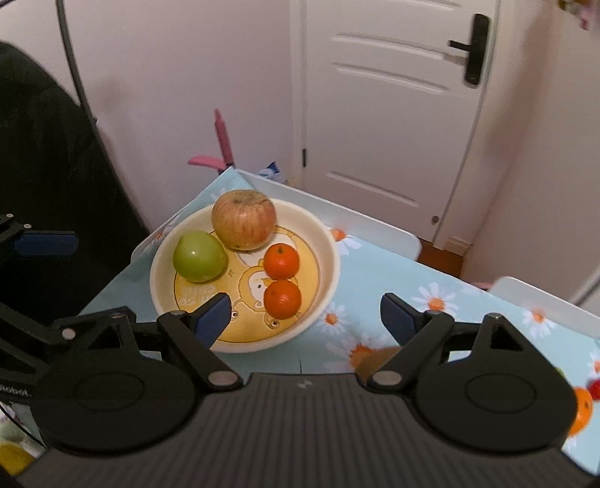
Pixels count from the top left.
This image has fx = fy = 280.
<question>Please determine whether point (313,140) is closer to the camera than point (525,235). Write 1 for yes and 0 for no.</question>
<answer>0</answer>
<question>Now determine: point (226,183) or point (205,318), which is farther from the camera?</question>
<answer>point (226,183)</answer>
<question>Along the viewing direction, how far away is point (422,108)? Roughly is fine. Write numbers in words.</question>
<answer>ninety-six centimetres</answer>
